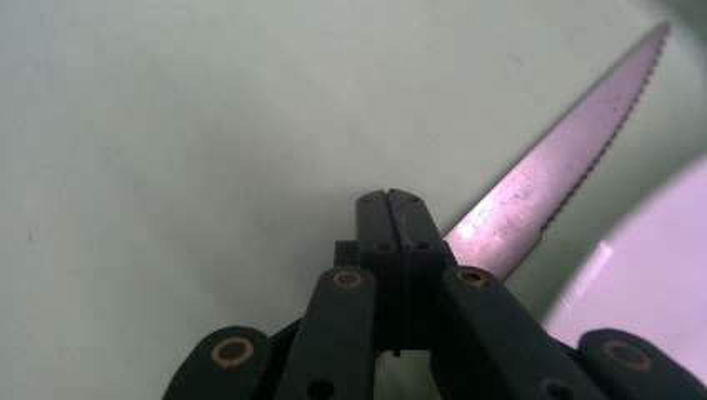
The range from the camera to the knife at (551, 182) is 0.108m.
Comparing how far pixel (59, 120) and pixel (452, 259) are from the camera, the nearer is pixel (452, 259).
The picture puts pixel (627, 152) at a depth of 0.106m.
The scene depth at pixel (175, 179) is 0.118m.
